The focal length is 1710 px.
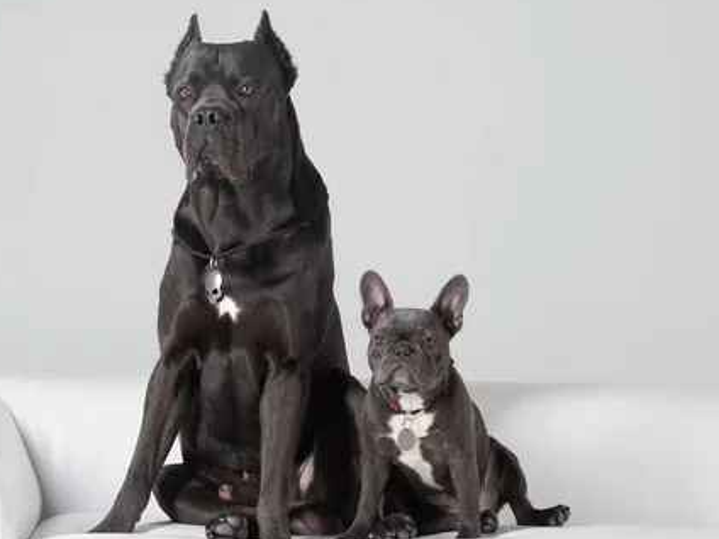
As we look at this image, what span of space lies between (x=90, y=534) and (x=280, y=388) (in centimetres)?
54

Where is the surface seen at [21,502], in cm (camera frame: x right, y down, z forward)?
(-80, 55, 403)

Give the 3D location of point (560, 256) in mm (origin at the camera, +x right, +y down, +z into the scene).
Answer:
(745, -47, 6341)

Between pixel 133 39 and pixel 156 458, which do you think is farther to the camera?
pixel 133 39

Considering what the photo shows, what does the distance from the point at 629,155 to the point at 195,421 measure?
2.70 m

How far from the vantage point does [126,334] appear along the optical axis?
632cm

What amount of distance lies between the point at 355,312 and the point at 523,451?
1923 millimetres

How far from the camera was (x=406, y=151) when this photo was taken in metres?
6.33

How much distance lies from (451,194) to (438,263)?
0.27m

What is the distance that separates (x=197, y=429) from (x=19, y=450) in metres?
0.46

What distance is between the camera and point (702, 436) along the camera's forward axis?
443 cm

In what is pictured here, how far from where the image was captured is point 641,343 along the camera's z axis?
20.9 ft

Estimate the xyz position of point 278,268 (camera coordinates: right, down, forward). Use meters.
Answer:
(-0.19, 0.00, 3.94)

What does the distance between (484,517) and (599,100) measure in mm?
2743

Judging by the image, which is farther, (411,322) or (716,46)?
(716,46)

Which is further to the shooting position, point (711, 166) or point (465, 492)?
point (711, 166)

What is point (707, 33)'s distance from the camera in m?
6.42

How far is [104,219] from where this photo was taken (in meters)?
6.35

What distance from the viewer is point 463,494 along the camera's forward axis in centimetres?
384

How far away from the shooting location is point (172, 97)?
3.92 m

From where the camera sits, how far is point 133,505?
3.92 m
